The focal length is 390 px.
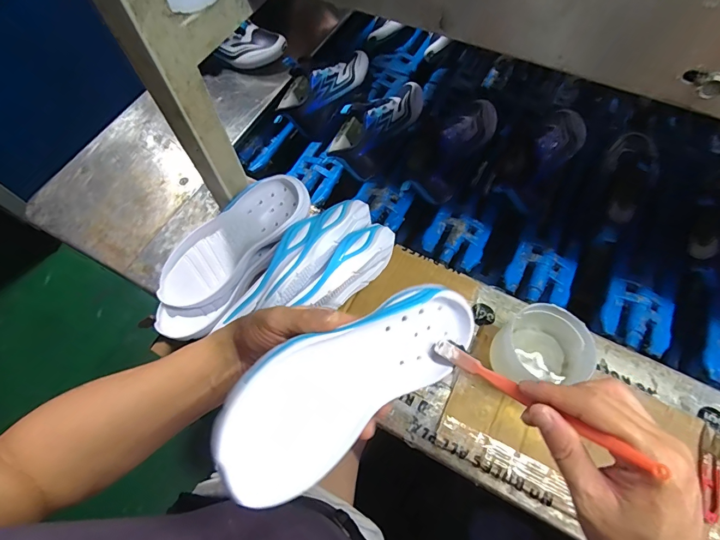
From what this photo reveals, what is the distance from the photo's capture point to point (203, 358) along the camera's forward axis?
358 millimetres

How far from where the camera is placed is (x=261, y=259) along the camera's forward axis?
20.93 inches

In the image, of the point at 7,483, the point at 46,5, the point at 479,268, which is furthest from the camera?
the point at 46,5

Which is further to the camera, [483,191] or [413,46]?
[413,46]

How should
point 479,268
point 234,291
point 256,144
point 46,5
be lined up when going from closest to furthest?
point 234,291 → point 256,144 → point 479,268 → point 46,5

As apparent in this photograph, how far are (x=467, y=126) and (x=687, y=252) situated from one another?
0.376m

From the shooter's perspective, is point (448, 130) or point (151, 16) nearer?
point (151, 16)

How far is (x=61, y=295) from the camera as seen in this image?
1.286 metres

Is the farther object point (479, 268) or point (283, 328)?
point (479, 268)

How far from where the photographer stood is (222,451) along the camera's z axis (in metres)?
0.239

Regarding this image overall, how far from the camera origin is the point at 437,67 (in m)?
0.786

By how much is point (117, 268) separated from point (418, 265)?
44.7cm

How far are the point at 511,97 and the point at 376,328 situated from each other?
0.657 metres

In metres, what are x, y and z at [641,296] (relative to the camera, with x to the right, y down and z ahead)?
(0.409, 0.038, 0.560)

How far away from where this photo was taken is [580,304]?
28.85 inches

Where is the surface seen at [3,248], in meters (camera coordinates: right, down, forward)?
(-1.229, -0.074, 1.331)

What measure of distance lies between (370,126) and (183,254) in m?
0.366

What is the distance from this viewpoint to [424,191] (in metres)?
0.634

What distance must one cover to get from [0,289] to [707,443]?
1877mm

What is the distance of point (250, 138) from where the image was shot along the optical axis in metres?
0.708

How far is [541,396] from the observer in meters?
0.267

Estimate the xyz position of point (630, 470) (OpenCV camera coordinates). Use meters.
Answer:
(0.156, 0.116, 0.222)

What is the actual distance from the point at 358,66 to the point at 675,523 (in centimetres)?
77.8
